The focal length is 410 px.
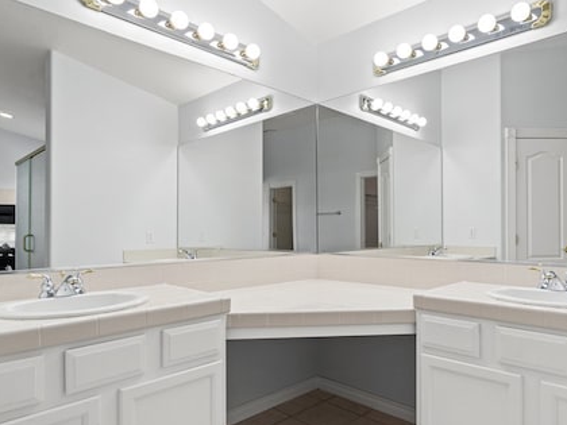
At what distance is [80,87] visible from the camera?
6.21ft

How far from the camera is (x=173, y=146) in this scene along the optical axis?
2222mm

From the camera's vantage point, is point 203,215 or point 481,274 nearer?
point 481,274

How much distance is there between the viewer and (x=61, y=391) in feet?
4.09

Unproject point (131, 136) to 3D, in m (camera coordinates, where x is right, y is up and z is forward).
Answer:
(-0.72, 0.36, 2.06)

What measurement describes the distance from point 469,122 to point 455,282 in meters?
0.85

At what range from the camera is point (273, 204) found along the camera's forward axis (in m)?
2.70

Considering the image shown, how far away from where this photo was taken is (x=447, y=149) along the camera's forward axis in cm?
220

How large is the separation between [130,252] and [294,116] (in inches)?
54.3

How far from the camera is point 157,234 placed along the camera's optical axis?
2139 millimetres

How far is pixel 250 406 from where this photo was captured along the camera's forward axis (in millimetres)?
2440

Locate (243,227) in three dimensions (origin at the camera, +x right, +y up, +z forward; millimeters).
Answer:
(-235, -93, 2545)

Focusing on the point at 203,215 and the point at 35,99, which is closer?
the point at 35,99

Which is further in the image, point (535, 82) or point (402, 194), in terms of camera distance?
point (402, 194)

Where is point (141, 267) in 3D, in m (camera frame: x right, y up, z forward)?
(-0.67, -0.26, 2.01)

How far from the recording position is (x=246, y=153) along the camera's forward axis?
2601 millimetres

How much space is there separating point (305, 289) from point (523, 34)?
171cm

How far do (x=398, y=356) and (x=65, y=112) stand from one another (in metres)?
2.10

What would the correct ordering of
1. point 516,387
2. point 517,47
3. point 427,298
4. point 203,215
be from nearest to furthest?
point 516,387 < point 427,298 < point 517,47 < point 203,215

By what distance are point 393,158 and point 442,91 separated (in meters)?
0.48

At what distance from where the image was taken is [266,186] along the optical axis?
270cm

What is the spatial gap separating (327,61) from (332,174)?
79 cm

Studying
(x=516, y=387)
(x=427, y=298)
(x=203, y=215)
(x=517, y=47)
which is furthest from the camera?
(x=203, y=215)
